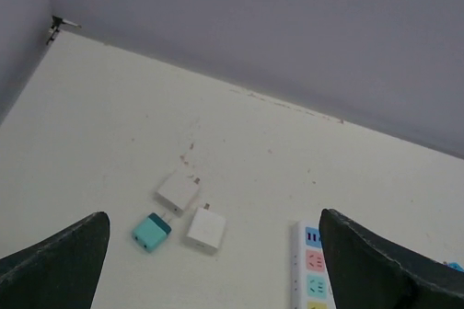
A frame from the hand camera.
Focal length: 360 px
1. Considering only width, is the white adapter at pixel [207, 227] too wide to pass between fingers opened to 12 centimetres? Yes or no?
No
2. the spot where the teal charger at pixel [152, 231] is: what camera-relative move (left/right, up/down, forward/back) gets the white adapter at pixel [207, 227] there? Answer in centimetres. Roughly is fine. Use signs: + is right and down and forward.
(-8, +0, -3)
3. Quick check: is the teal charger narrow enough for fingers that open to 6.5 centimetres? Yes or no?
Yes
